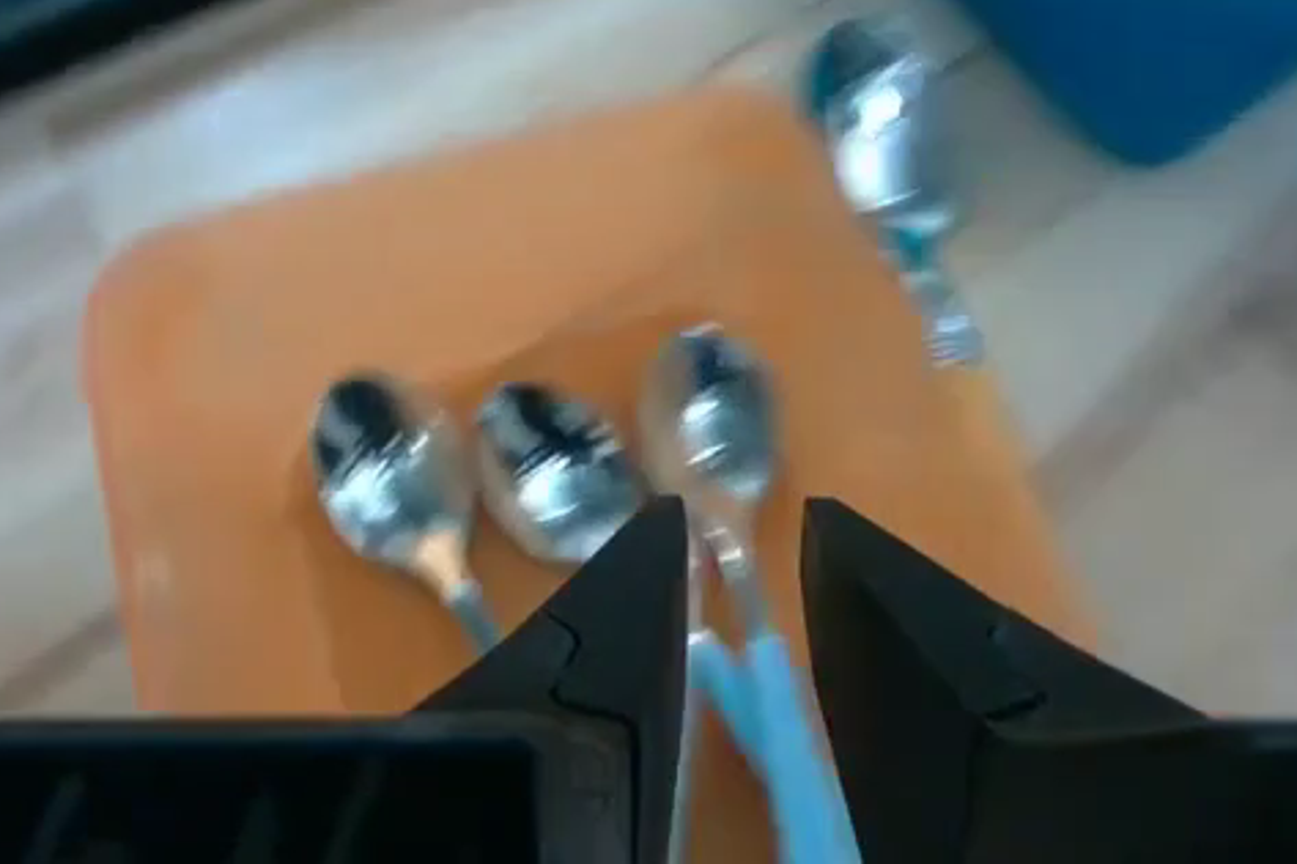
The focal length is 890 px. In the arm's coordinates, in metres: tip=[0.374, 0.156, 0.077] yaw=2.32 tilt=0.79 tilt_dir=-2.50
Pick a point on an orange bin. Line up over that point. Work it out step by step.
Orange bin: pixel (223, 344)
Where the gripper would land: (672, 639)
Gap right in the image ≈ -0.087 m
Gap up in the image ≈ 0.045 m
Image right, in the arm's axes = (cos(yaw), sin(yaw)) = (cos(2.32), sin(2.32)) = (-0.681, 0.732)
Image up, in the arm's axes = (-sin(yaw), cos(yaw)) = (-0.732, -0.681)
Move = gap right * image right + gap up * image up = -0.087 * (-0.681, 0.732) + 0.045 * (-0.732, -0.681) = (0.026, -0.094) m
New position = tip + move = (0.374, 0.156) + (0.026, -0.094) = (0.400, 0.062) m
Distance to move = sqrt(0.026^2 + (-0.094)^2) = 0.098 m
Lined up to begin with (within 0.02 m)? 0.098 >= 0.02, so no
